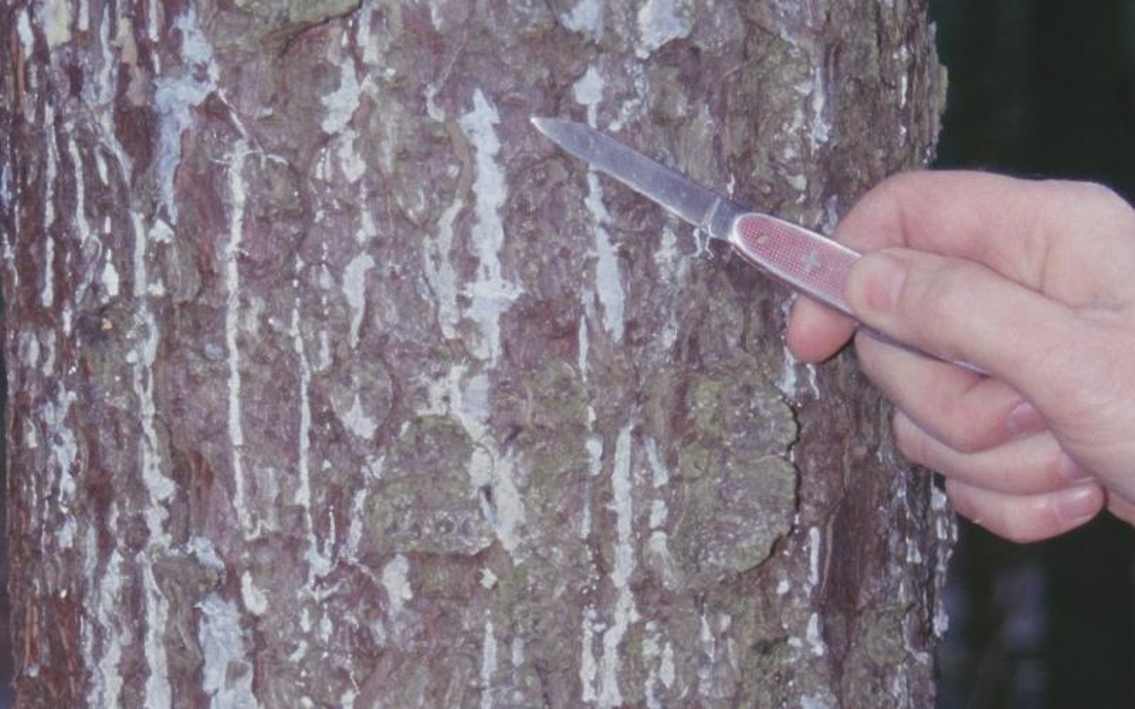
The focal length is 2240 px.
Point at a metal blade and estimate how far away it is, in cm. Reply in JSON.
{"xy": [643, 176], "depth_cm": 64.7}
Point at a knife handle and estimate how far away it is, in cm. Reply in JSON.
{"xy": [806, 264], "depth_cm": 66.4}
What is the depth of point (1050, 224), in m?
0.66
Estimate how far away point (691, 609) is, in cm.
66.7
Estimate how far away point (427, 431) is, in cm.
65.0
